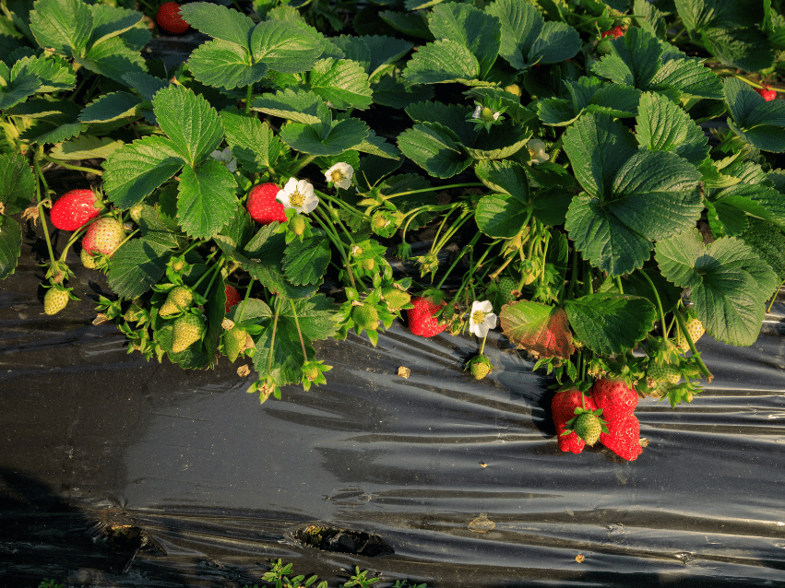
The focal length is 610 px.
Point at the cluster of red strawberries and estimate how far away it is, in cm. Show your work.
Location: (588, 412)
Endpoints: (551, 411), (638, 425)
Size in pixels = √((638 - 551)² + (425 - 411)²) = 88 px
True size ≈ 6.0 cm
Distance from the camera = focal length × true size / size in pixels = 610 × 6.0 / 88 = 41.6 cm
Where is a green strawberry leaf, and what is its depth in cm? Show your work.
Location: (626, 197)
Endpoints: (585, 116), (651, 248)
Size in pixels = √((651 - 585)² + (248 - 116)²) = 148 px
True size ≈ 8.5 cm
Distance from the camera = focal length × true size / size in pixels = 610 × 8.5 / 148 = 35.0 cm
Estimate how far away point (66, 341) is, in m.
0.440
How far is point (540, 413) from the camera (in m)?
0.445
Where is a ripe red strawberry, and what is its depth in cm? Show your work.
Location: (564, 416)
Endpoints: (568, 452), (570, 389)
Size in pixels = √((570 - 568)² + (452 - 389)²) = 63 px
True size ≈ 4.3 cm
Distance from the camera = focal length × true size / size in pixels = 610 × 4.3 / 63 = 41.6 cm
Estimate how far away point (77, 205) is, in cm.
41.0
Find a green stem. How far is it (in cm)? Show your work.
Location: (434, 189)
Endpoints: (384, 196), (482, 183)
Size in pixels = √((482 - 384)² + (196 - 183)²) = 99 px
True size ≈ 6.6 cm
Distance from the camera = focal length × true size / size in pixels = 610 × 6.6 / 99 = 40.7 cm
